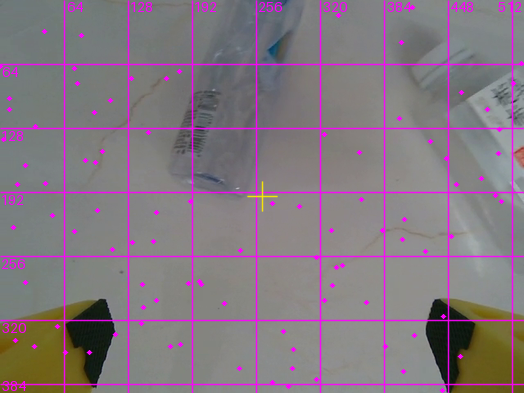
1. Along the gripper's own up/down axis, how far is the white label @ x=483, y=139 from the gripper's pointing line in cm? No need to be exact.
That's 1 cm up, gripper frame.
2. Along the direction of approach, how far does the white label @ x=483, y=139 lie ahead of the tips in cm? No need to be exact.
Around 15 cm forward.
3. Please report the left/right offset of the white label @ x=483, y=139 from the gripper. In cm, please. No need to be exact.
It's 15 cm right.
